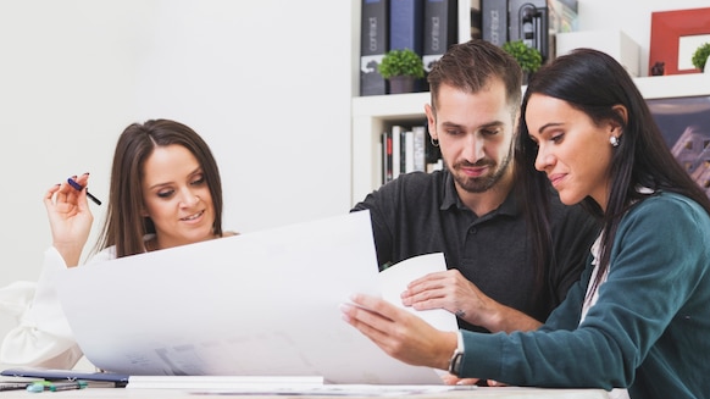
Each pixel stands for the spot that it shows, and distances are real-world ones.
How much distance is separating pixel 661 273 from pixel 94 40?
8.08ft

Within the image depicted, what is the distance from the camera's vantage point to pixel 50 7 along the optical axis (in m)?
3.12

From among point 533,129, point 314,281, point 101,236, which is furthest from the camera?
point 101,236

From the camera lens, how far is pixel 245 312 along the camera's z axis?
4.19 ft

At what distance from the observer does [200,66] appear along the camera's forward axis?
3.31 meters

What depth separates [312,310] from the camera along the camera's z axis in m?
1.22

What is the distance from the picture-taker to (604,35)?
9.58ft

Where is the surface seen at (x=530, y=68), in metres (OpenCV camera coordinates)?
(0.50, -0.37, 2.89)

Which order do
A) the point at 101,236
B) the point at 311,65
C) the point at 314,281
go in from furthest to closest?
the point at 311,65, the point at 101,236, the point at 314,281

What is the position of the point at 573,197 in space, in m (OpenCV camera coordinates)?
(0.31, 0.00, 1.46)

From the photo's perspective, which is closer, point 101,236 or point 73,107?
point 101,236

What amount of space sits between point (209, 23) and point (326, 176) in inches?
26.0

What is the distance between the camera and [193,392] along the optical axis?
114 centimetres

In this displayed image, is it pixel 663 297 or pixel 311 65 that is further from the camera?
pixel 311 65

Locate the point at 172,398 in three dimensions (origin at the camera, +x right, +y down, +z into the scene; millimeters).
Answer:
(-183, 200, 1025)

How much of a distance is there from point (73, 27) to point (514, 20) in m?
1.37

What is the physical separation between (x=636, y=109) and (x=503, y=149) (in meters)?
0.50

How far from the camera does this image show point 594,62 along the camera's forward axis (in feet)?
4.86

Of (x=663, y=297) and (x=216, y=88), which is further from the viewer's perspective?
(x=216, y=88)

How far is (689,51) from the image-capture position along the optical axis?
3.00 m

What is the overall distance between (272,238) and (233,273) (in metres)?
0.07

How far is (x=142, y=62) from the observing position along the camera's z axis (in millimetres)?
3422

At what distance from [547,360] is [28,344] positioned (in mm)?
942
